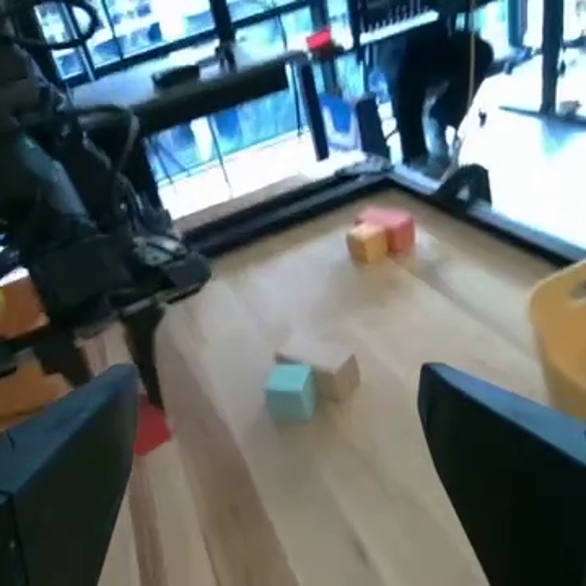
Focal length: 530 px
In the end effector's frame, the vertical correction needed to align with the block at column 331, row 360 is 5 inches down.
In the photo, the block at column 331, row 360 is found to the right of the gripper.
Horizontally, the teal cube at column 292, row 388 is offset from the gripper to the right.
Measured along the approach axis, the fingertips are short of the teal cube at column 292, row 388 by 9 inches.
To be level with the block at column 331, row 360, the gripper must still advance 10 inches.
